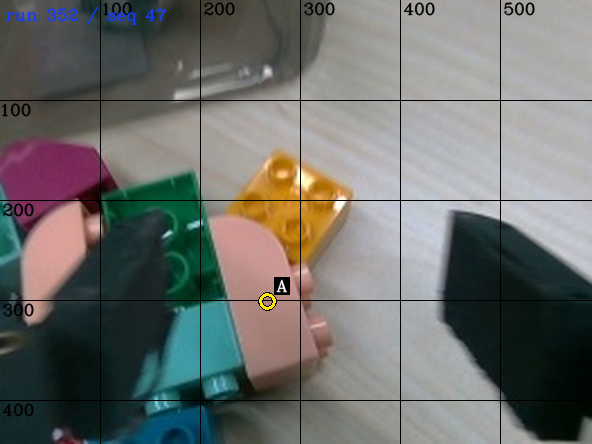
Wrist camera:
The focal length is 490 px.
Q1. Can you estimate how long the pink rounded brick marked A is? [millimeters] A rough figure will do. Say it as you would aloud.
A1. Forty-five millimetres

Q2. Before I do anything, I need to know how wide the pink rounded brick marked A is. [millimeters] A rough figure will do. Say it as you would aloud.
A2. Nineteen millimetres

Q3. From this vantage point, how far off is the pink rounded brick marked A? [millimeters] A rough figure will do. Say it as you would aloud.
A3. One hundred thirty-five millimetres

